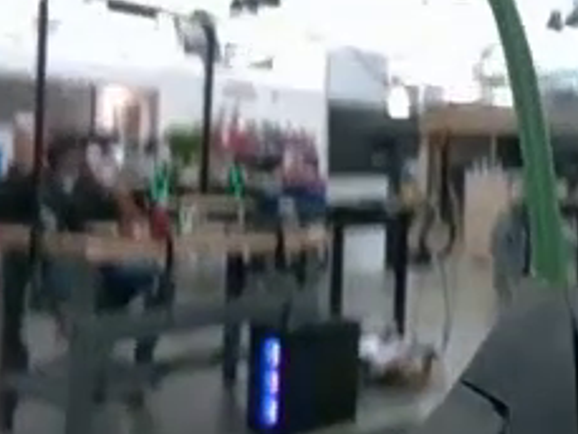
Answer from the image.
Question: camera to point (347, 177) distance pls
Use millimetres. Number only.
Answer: 4236

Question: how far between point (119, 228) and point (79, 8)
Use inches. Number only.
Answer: 42.1

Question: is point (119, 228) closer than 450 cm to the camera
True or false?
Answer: True

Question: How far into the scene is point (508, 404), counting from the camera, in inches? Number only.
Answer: 2.7

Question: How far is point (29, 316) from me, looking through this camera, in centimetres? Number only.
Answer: 372.4

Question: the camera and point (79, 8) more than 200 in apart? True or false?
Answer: False

